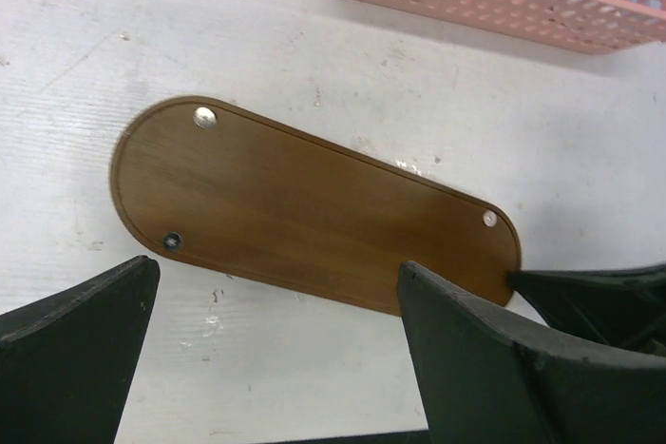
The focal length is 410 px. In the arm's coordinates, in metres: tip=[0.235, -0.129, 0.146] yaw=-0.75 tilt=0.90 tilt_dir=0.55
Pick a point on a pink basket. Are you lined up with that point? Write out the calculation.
Pink basket: pixel (578, 20)
Spot straight below the gripper: (224, 241)
Error right in the image ≈ 0.250 m
Error up in the image ≈ 0.160 m
Image right, in the arm's axes = (cos(yaw), sin(yaw)) = (cos(-0.75), sin(-0.75)) = (0.732, -0.682)
Image up, in the arm's axes = (-sin(yaw), cos(yaw)) = (0.682, 0.732)
Move = error right * image right + error up * image up = 0.250 * (0.732, -0.682) + 0.160 * (0.682, 0.732) = (0.292, -0.053) m
New position = tip + move = (0.235, -0.129) + (0.292, -0.053) = (0.527, -0.182) m
Distance to move = sqrt(0.292^2 + (-0.053)^2) = 0.297 m
Lined up (within 0.02 m)? 0.297 >= 0.02, so no
